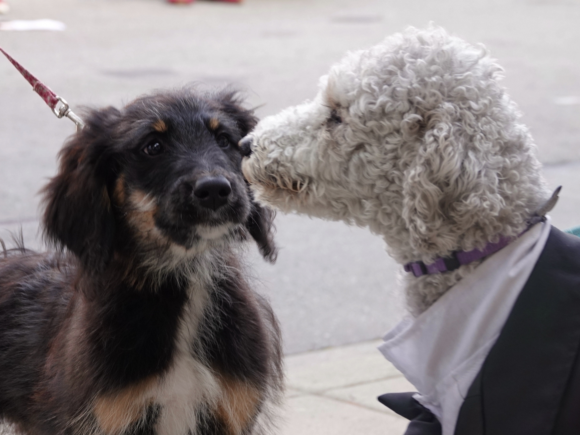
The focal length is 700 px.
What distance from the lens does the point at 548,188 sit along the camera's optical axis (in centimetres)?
241

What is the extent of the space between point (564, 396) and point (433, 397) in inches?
16.7

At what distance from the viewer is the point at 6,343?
9.64 ft

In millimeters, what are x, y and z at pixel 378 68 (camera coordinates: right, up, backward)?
(288, 488, -2288)

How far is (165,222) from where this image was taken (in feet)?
8.97

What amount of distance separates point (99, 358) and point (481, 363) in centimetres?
139

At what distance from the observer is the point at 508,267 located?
216 cm

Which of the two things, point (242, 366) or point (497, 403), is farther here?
point (242, 366)

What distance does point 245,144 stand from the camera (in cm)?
261

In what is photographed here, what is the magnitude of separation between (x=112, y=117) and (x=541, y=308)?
187cm

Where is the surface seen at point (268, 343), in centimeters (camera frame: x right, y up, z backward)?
(-9, -53, -295)

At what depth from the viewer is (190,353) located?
2.76 meters

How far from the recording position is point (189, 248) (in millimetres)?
2814

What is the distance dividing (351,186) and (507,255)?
21.8 inches

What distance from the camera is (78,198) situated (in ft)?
9.02

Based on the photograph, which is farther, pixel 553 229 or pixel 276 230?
pixel 276 230

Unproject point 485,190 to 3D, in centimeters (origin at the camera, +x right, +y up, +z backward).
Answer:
(58, 8, -206)

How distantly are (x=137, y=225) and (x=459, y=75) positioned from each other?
1.40 metres

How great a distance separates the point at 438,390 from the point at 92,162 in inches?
62.6

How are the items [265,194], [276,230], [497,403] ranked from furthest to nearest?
1. [276,230]
2. [265,194]
3. [497,403]

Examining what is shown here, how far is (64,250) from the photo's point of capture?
9.78 feet

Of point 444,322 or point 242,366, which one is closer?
point 444,322

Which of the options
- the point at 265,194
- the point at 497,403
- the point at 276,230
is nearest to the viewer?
the point at 497,403
